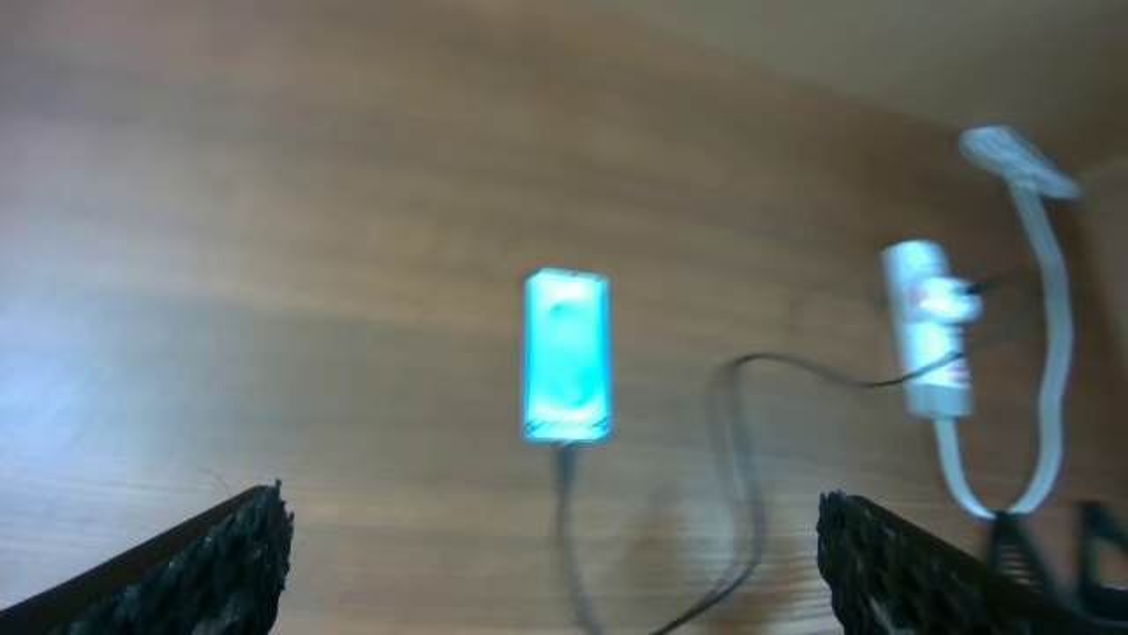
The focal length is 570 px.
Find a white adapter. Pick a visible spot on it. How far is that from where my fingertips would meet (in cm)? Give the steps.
Where the fingertips would meet: pixel (559, 521), depth ≈ 9.5 cm
White adapter: pixel (935, 306), depth ≈ 60.9 cm
Forward = object depth - fingertip depth = 60.9 - 9.5 = 51.4 cm
Right of the fingertips ≈ 39.9 cm
Down from the fingertips ≈ -4.8 cm
Distance = √(forward² + right² + down²) = √(51.4² + 39.9² + (-4.8)²) = 65.2 cm
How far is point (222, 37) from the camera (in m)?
0.48
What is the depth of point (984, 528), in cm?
60.6
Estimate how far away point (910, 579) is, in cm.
7.5
